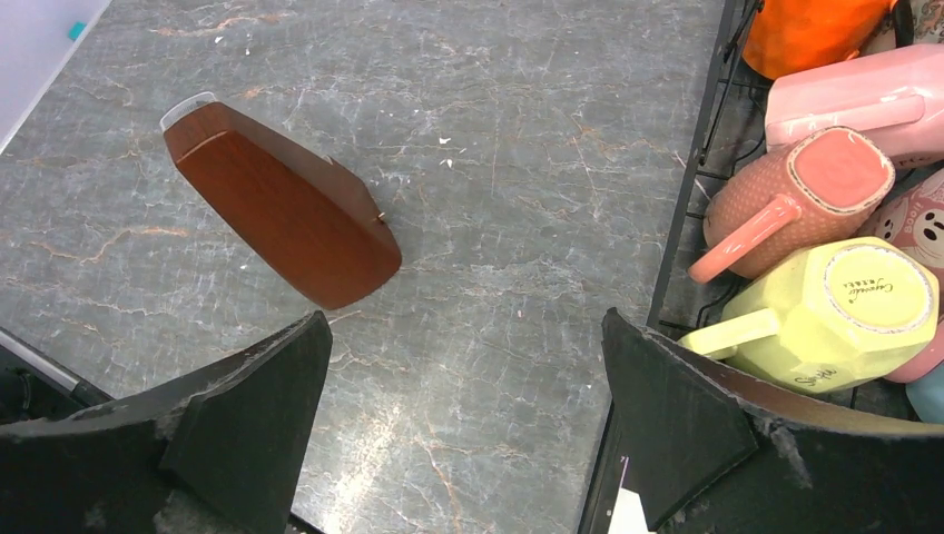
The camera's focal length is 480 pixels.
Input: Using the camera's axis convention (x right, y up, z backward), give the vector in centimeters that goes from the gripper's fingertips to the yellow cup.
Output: (18.2, -0.9, -8.8)
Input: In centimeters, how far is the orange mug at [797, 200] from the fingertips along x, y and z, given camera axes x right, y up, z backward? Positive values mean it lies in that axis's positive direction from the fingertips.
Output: (18.7, 5.5, -12.0)
